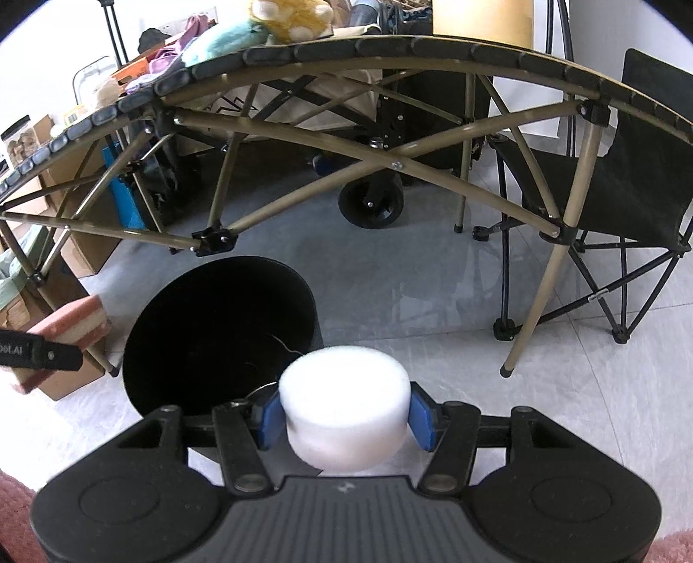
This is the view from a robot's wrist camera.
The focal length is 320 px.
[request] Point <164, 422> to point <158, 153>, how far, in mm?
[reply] Straight line: 859mm.
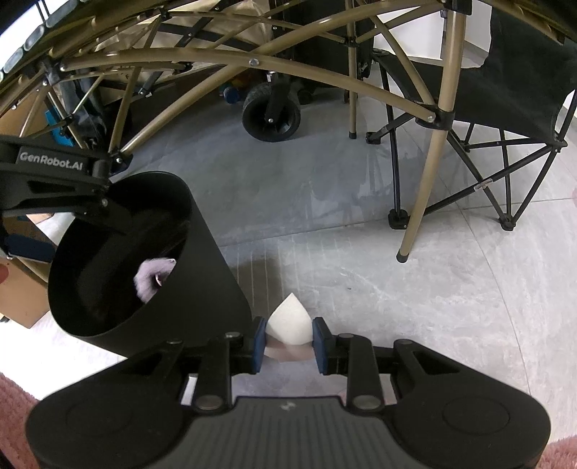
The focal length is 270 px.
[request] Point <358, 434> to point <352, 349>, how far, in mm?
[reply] Straight line: 41mm.
